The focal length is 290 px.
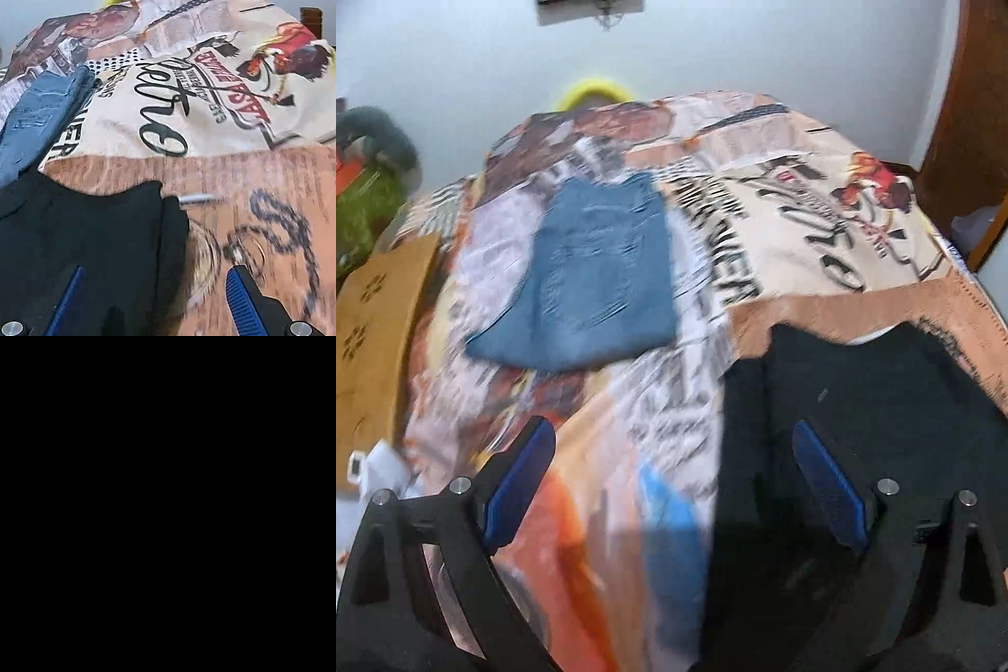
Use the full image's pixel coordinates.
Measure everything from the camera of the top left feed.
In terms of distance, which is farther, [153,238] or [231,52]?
[231,52]

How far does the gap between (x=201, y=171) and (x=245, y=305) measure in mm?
244

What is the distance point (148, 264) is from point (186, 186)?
0.450 feet

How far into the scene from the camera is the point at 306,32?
41.7 cm

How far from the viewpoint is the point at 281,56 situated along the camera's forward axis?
39.7cm

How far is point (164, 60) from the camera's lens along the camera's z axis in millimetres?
538

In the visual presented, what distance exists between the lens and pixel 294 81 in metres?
0.370

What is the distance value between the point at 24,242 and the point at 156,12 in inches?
24.10

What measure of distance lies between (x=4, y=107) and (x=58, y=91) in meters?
0.168

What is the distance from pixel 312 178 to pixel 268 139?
0.213 feet

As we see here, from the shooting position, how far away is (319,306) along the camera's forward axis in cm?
20.1

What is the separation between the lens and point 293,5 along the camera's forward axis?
129.4 centimetres

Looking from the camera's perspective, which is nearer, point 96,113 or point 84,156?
point 84,156

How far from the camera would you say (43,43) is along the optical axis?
688 mm

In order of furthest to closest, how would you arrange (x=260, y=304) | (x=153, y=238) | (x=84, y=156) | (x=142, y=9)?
(x=142, y=9) → (x=84, y=156) → (x=153, y=238) → (x=260, y=304)

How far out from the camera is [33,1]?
130.5 centimetres

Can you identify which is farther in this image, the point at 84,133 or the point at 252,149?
the point at 84,133

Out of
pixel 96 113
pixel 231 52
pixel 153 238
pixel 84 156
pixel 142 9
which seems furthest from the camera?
pixel 142 9

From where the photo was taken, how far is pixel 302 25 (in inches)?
17.44

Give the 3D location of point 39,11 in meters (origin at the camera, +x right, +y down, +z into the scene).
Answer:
(-0.684, -0.881, 1.354)

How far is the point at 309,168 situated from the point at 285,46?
0.737ft

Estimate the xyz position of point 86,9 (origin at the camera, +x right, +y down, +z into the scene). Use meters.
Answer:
(-0.414, -0.853, 1.366)

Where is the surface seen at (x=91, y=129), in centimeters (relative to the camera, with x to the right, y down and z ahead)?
(-10.0, -5.2, 38.0)
